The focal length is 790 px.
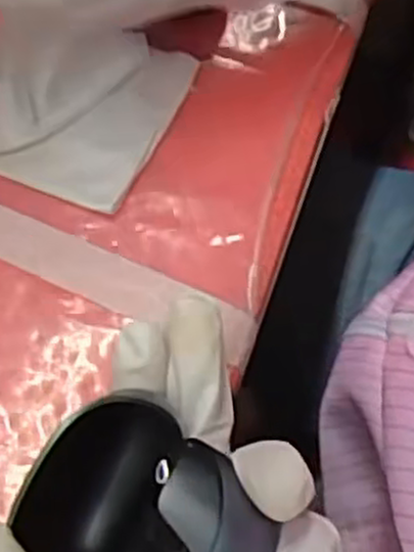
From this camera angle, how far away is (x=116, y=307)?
27.3cm

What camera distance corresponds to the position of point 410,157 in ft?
2.13

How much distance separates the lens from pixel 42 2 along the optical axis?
0.775ft

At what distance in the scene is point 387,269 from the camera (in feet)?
1.47

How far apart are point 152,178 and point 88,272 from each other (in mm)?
46

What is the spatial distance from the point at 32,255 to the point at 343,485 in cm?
14.5

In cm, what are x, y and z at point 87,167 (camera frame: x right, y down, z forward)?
(-4.5, -4.1, 29.1)

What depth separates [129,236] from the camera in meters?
0.28

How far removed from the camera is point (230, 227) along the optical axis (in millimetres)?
291

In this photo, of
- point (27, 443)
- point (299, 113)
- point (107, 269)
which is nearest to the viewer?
point (27, 443)

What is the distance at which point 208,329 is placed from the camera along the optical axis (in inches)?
8.53

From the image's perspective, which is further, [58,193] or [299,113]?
[299,113]

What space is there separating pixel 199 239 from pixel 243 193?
0.087ft

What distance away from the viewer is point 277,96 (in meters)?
0.32

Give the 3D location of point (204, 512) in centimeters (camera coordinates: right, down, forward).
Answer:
(-0.1, 5.4, 18.2)

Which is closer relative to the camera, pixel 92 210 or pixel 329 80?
pixel 92 210

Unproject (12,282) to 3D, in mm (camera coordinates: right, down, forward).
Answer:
(-67, 2, 271)

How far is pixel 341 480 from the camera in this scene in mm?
305

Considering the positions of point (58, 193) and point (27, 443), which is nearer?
point (27, 443)

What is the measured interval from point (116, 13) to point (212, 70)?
82 millimetres

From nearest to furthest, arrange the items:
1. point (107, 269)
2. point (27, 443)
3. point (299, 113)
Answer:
point (27, 443) < point (107, 269) < point (299, 113)

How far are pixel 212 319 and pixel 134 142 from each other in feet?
0.35

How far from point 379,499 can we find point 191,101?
16.9 cm
